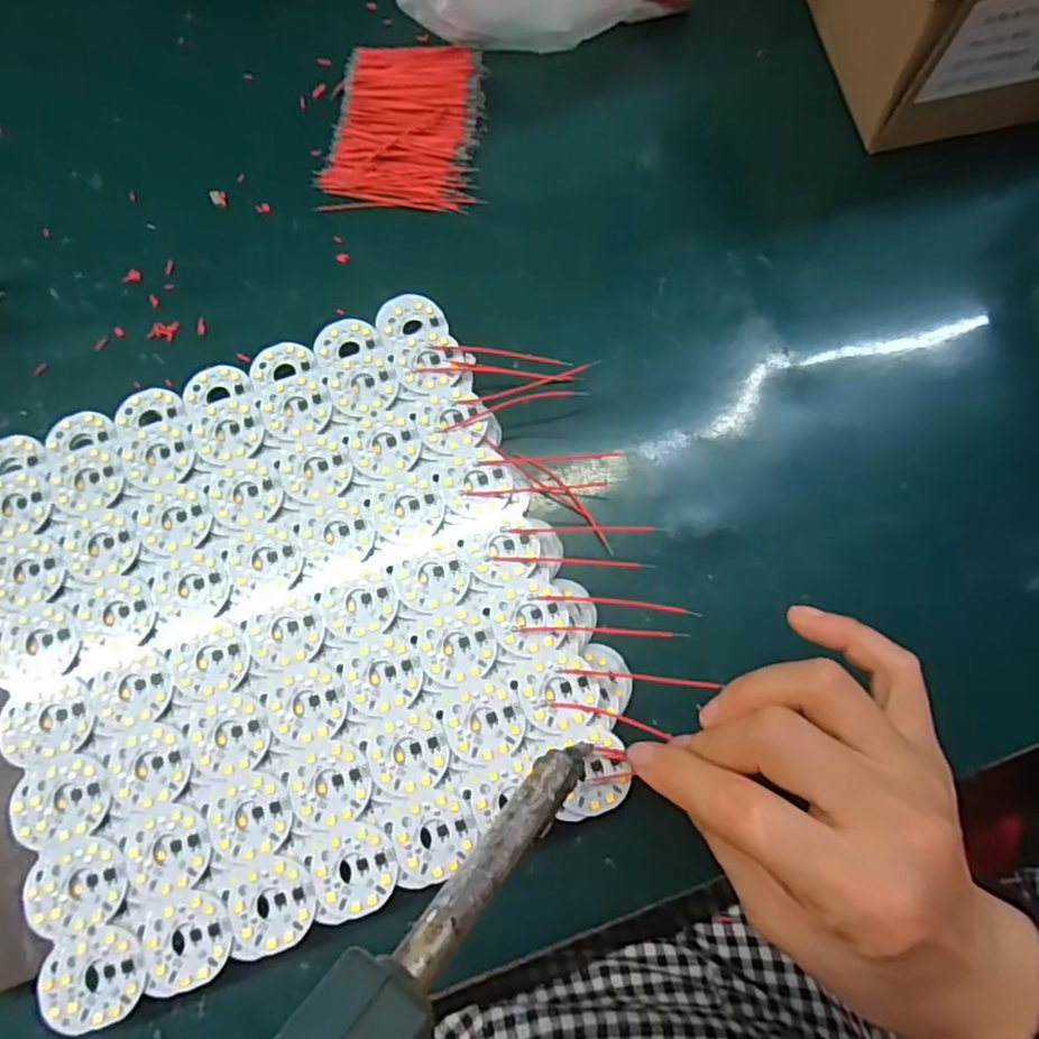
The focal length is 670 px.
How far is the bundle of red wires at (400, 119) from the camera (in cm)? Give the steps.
Edges: (335, 127), (479, 127)
Real size ≈ 7.5 cm
Size in the image = 479 - 335 = 144 px
Depth = focal length * real size / size in the image = 670 * 7.5 / 144 = 34.9 cm
